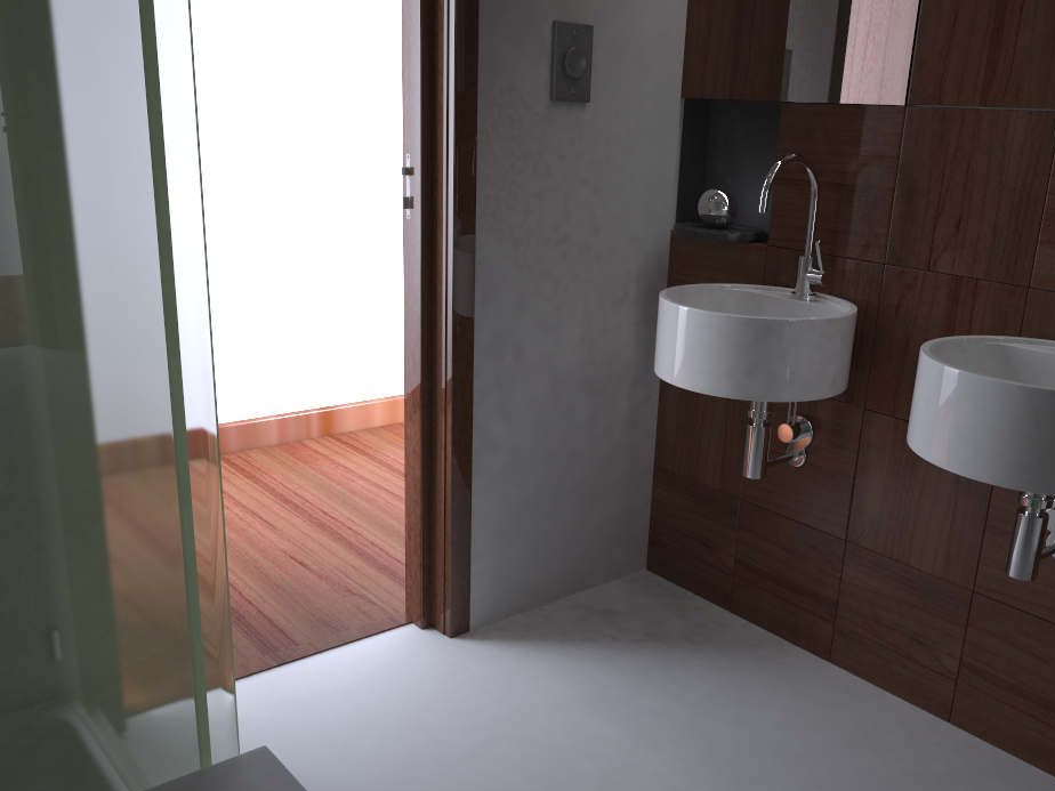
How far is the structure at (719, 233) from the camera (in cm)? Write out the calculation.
Edge pixels: (673, 229), (766, 236)
Actual size ≈ 22.7 cm
Apparent size = sqrt((766 - 673)^2 + (236 - 229)^2) = 93 px
Focal length ≈ 1010 px
Depth = focal length * actual size / apparent size = 1010 * 22.7 / 93 = 246.5 cm
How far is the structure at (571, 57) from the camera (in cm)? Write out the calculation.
Edge pixels: (573, 22), (569, 101)
Actual size ≈ 17.5 cm
Apparent size = sqrt((573 - 569)^2 + (101 - 22)^2) = 79 px
Depth = focal length * actual size / apparent size = 1010 * 17.5 / 79 = 223.7 cm
